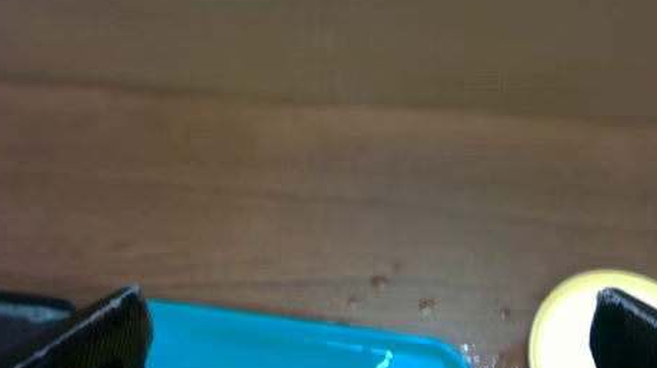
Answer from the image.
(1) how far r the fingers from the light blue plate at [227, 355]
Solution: 44.9 centimeters.
